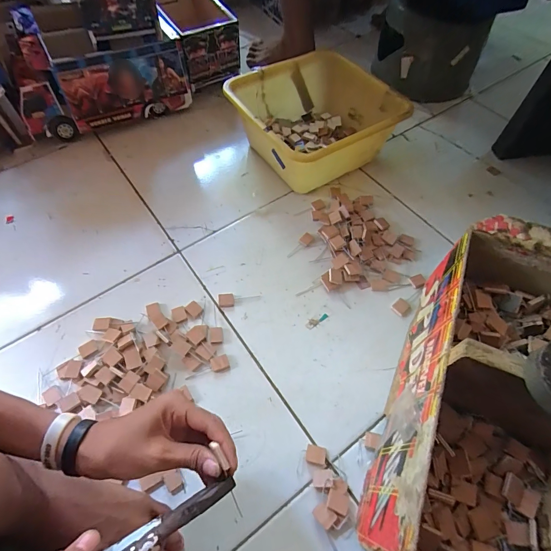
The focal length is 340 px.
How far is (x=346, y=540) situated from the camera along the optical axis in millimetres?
385

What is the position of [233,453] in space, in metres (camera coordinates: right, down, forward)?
(-0.039, 0.169, 0.321)

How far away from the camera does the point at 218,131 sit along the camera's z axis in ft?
2.570

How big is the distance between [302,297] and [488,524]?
33.7 cm

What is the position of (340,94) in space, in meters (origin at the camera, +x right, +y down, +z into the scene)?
(0.137, -0.380, 0.710)

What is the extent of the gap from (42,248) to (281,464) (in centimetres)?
54.1

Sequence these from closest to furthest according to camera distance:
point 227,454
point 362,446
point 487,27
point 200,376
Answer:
point 227,454 < point 362,446 < point 200,376 < point 487,27

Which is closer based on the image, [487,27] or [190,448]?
[190,448]

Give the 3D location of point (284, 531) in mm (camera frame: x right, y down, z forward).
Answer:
(11, 294, 389)

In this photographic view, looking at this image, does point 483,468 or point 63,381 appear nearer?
point 483,468

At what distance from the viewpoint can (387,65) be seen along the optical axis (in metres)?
0.822

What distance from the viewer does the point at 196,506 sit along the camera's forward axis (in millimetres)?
295

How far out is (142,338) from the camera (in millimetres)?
500

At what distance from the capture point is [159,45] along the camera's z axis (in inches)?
25.94

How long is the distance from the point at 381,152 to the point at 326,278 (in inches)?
12.83

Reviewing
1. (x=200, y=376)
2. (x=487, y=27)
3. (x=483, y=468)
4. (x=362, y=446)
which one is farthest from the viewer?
(x=487, y=27)

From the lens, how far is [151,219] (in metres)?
0.613

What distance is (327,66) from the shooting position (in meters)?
0.705

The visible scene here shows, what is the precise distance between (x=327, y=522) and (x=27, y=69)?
87.4 centimetres

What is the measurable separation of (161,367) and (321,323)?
24.1cm

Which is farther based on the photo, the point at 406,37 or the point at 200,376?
the point at 406,37

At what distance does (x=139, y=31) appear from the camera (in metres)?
0.661

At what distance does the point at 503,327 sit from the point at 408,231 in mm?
249
